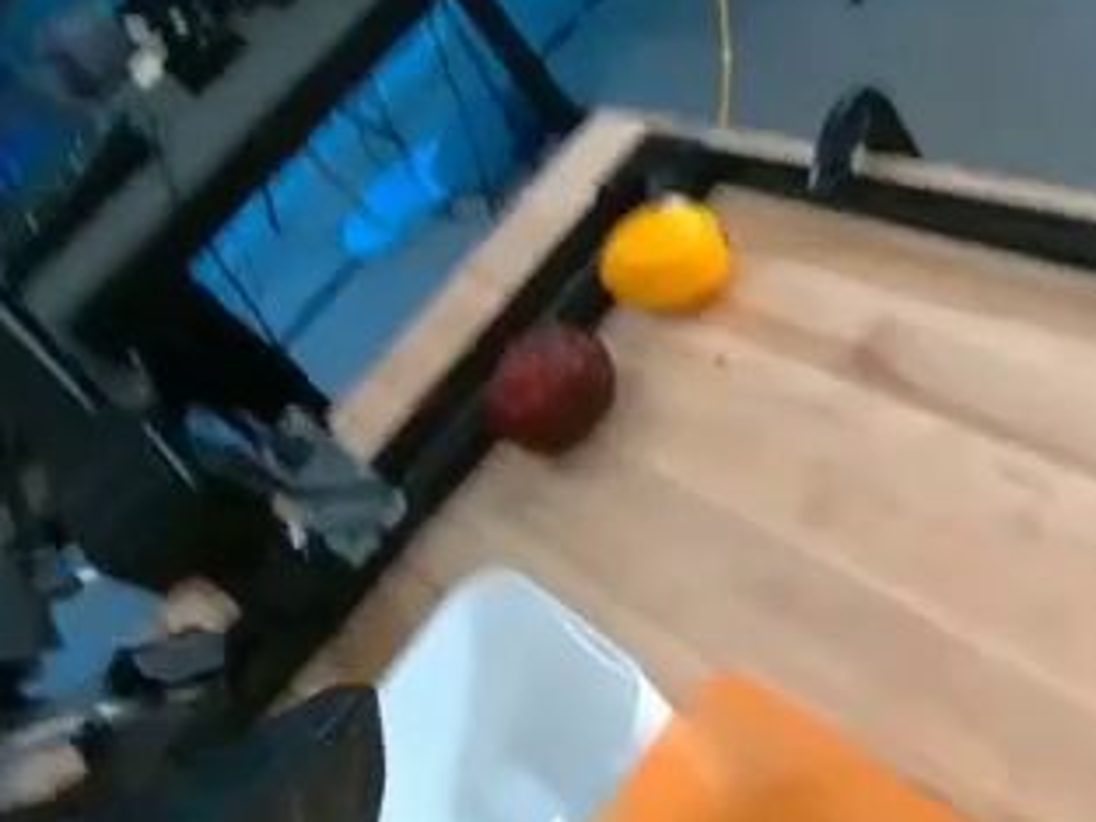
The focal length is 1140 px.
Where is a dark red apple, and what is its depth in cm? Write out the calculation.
Location: (551, 390)
Endpoints: (525, 444), (582, 328)
Size in the image = sqrt((582 - 525)**2 + (444 - 328)**2) = 129 px
True size ~ 7.3 cm
Depth = focal length * true size / size in the image = 1140 * 7.3 / 129 = 64.5 cm
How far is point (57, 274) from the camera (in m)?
0.860
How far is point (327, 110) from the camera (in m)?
0.900
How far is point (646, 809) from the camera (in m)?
0.432
